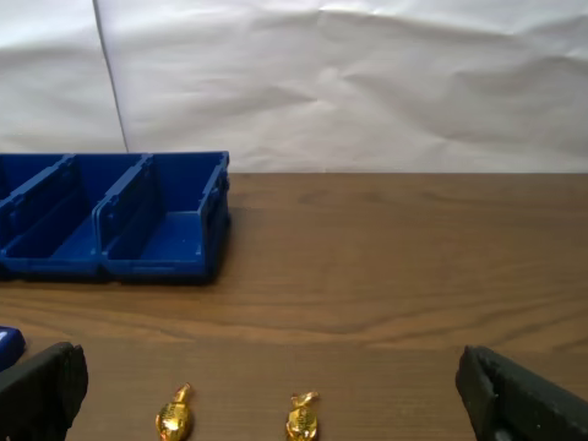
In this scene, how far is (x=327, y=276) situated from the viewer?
400mm

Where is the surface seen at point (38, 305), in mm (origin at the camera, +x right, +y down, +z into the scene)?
(-240, 80, 363)

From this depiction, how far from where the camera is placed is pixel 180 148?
0.595 metres

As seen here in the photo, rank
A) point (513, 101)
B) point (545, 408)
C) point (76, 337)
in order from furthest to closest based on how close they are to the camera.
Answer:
point (513, 101) → point (76, 337) → point (545, 408)

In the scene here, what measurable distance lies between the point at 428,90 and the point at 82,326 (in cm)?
49.4

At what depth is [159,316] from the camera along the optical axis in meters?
0.350

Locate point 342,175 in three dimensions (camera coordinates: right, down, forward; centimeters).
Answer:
(7.2, -6.7, 60.4)

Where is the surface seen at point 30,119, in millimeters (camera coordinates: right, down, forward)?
(-398, -152, 584)

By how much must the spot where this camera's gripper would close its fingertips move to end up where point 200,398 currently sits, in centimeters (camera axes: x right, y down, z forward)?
(-6.3, 9.5, 18.1)

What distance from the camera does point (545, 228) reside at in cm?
47.6

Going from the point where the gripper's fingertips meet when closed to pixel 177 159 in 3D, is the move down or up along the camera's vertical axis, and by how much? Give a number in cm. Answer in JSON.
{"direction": "up", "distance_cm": 10.4}

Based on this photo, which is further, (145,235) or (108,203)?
(145,235)

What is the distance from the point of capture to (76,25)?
51.3 centimetres

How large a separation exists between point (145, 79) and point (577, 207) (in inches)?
23.17

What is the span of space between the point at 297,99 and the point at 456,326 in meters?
0.357

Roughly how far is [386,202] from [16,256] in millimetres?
423

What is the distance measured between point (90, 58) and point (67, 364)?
0.562 metres

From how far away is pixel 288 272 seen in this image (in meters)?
0.406

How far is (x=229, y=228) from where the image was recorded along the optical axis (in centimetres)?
47.9

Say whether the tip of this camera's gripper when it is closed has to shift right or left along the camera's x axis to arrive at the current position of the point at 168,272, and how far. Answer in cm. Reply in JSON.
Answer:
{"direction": "left", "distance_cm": 11.2}

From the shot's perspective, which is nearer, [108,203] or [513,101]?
[108,203]

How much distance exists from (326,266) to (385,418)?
170 mm

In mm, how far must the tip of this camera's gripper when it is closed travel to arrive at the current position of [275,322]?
253

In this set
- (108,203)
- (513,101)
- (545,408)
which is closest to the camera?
(545,408)

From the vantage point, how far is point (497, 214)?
50.1 centimetres

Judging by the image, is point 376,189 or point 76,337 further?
point 376,189

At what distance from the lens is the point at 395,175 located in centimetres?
60.2
